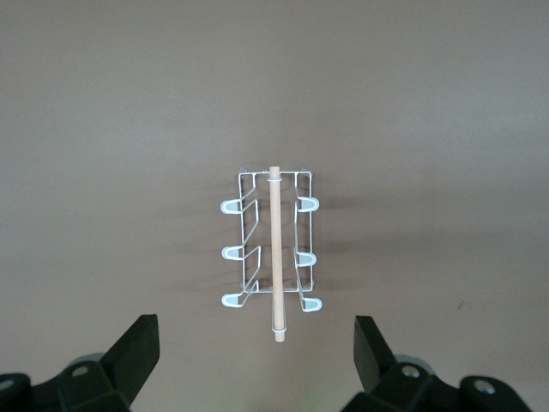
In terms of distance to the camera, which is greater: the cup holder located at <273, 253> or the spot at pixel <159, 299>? The spot at pixel <159, 299> sits farther back.
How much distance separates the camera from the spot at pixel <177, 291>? I'd say 64.6 cm.
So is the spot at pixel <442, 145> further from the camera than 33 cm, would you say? Yes
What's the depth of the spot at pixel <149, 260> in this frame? Approximately 63.6 cm.
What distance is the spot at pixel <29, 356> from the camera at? 66.5 cm, roughly.
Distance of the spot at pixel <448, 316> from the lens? Roughly 65.5 cm from the viewpoint.
